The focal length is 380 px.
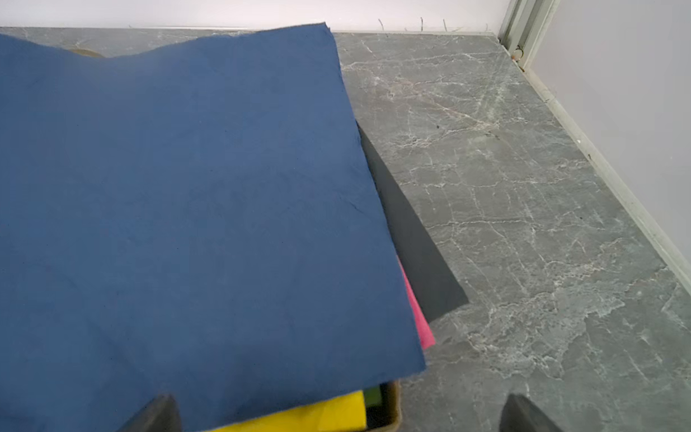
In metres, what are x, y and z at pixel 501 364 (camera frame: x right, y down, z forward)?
(0.076, 0.067, 0.188)

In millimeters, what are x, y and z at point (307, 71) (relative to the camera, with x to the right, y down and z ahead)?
(-22, -77, 212)

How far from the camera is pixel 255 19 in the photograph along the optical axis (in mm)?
397

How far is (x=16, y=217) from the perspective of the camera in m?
0.154

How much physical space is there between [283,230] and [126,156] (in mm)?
90

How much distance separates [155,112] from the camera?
19.6 centimetres

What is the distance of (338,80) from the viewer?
0.211m

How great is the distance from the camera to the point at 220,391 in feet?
0.401

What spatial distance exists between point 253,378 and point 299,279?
0.035 meters

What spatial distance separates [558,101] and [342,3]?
244mm

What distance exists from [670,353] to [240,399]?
8.48 inches

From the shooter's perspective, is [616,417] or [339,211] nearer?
[339,211]

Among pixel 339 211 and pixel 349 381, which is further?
pixel 339 211

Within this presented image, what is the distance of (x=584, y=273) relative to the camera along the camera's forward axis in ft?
0.739

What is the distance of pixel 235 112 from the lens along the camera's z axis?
196 millimetres

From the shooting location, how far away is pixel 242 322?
0.135m

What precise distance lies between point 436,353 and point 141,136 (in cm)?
17.8

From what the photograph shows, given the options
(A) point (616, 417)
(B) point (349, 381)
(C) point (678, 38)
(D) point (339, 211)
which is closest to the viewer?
(B) point (349, 381)

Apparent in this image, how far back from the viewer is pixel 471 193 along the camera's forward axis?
0.258m

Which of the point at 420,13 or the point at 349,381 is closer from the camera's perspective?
the point at 349,381

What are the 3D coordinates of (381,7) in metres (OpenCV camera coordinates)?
(0.040, -0.217, 0.412)

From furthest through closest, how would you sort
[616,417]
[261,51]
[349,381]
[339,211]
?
1. [261,51]
2. [616,417]
3. [339,211]
4. [349,381]
